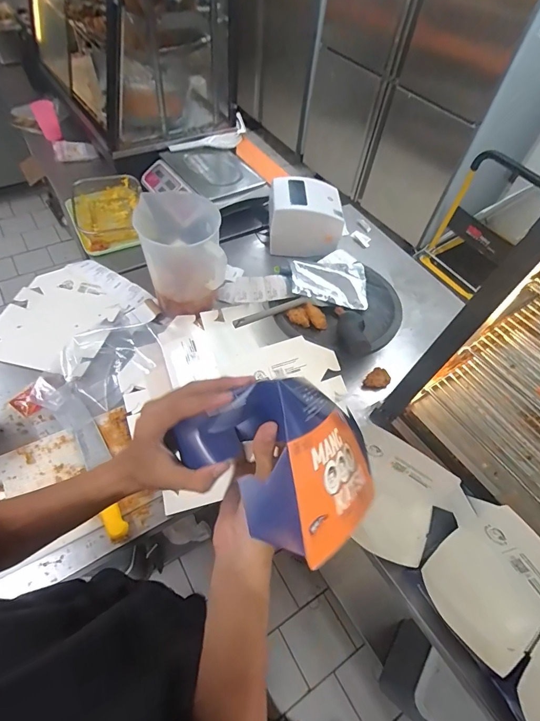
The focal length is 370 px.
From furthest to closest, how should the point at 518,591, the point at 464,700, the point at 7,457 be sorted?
the point at 464,700 > the point at 7,457 > the point at 518,591

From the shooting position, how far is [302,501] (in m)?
0.338

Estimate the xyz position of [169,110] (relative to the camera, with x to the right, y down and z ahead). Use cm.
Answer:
(-37.9, -93.8, 139.0)

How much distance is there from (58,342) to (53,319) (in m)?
0.087

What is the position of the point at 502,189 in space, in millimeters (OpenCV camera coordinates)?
(1367, -1003, 2198)

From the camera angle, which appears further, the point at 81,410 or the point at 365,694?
the point at 365,694

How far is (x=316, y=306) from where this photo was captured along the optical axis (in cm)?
94.3

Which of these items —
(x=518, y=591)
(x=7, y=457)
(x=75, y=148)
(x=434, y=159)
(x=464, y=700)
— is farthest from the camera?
(x=434, y=159)

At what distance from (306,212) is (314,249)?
0.120 metres

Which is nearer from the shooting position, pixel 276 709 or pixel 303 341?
pixel 303 341

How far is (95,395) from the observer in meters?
0.818

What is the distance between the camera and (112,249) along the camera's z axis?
1.098 m

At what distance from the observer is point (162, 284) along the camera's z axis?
2.920 feet

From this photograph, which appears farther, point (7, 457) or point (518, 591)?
point (7, 457)

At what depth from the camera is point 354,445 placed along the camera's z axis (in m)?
0.461

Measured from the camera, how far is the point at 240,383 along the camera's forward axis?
335 millimetres

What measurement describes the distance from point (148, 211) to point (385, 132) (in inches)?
71.70

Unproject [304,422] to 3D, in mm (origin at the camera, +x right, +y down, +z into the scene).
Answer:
(33, 60, 355)

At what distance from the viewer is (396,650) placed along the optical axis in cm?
106.5

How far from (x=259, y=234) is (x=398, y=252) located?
0.454 m

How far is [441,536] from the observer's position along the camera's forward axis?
65.9 cm

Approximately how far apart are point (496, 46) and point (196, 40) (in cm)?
138.6

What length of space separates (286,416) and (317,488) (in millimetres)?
78
